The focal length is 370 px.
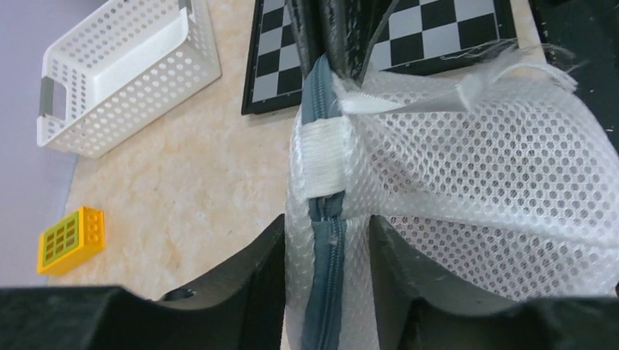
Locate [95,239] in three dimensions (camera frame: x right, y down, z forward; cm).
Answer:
(-30.2, 9.2, 54.0)

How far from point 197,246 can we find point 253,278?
1.315ft

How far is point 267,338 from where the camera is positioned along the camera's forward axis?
0.095 meters

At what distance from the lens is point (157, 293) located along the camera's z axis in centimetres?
46.7

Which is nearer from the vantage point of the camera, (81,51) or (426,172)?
(426,172)

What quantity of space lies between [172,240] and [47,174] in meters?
0.315

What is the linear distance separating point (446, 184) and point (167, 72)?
0.464m

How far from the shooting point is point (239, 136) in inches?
19.37

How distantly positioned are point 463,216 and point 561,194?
0.038 meters

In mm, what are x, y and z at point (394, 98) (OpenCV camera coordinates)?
(31, -28, 135)

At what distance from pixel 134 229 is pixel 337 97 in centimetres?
48.6

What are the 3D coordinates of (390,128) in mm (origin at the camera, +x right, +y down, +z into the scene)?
(30, -18, 138)

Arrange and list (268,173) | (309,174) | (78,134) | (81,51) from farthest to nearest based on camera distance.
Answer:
(81,51), (78,134), (268,173), (309,174)

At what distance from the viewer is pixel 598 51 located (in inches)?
12.36

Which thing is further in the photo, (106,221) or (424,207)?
(106,221)

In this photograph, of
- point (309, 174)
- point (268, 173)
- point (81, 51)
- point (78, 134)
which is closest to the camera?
point (309, 174)

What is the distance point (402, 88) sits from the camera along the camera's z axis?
0.140 metres

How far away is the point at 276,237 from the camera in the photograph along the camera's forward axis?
0.118 m

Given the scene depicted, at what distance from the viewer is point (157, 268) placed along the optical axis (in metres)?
0.483

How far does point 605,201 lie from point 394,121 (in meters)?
0.088

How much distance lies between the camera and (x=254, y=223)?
433 mm

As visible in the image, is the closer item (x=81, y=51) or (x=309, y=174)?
(x=309, y=174)

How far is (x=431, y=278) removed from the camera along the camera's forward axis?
0.083 m
